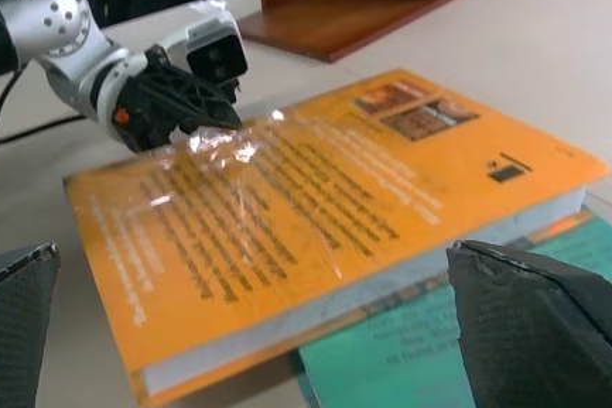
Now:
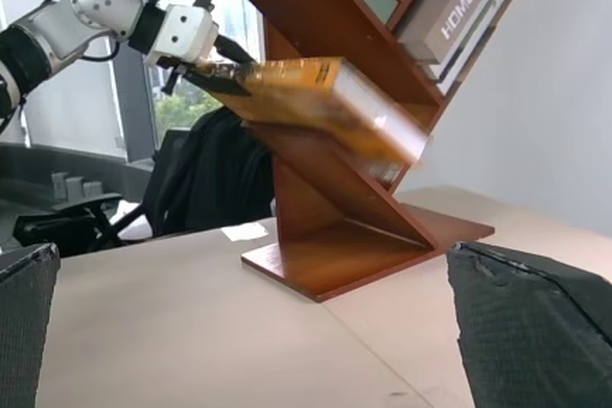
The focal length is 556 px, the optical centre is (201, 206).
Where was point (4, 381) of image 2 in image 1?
on the gripper
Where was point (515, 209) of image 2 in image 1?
out of view
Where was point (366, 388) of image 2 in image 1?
hidden
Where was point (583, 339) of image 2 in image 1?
on the gripper
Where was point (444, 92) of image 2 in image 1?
out of view
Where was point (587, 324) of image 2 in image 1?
on the gripper
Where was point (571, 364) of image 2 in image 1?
on the gripper
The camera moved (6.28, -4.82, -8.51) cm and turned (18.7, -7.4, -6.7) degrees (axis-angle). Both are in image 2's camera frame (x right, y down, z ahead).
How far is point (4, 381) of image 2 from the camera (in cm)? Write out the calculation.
In image 1: it moves with the camera, so can't triangulate
Depth ≈ 7.5 cm
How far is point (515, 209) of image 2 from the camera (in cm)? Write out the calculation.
In image 1: out of view, so can't triangulate
Depth ≈ 75.8 cm
